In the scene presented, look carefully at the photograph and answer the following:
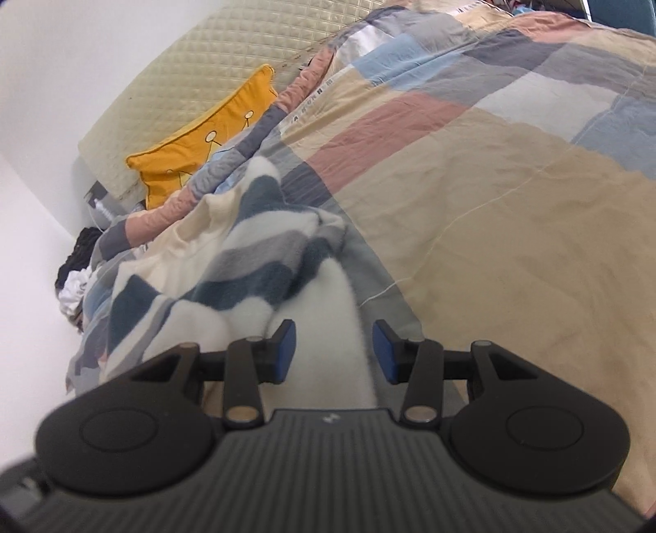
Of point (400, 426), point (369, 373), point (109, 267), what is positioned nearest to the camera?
point (400, 426)

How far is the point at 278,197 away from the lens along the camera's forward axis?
0.351 m

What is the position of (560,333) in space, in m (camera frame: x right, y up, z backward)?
(0.137, -0.049, -0.140)

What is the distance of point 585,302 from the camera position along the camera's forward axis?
5.56 inches

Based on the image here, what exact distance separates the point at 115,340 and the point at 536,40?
3.244 feet

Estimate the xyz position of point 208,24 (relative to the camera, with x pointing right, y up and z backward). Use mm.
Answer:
(-485, 883, -851)

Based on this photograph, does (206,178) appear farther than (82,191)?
No

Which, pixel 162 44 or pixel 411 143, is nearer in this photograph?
pixel 411 143

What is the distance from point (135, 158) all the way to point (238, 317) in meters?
1.083

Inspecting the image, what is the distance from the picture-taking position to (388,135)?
1.445ft

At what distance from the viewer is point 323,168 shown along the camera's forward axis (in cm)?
48.8

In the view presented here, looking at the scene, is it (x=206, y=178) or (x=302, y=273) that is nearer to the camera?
(x=302, y=273)

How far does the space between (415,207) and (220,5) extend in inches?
50.17

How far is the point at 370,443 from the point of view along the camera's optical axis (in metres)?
0.048

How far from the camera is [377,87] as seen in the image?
1.901 ft

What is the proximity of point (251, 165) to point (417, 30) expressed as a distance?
0.585m

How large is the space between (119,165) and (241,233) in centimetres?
117.8

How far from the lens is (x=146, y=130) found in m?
1.011

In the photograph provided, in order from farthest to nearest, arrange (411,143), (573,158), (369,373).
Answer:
(411,143)
(573,158)
(369,373)

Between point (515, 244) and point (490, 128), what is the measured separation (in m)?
0.200

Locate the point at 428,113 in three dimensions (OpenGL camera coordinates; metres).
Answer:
(0.149, 0.219, -0.427)

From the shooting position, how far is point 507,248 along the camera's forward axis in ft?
0.660

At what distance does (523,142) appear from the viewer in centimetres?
27.0
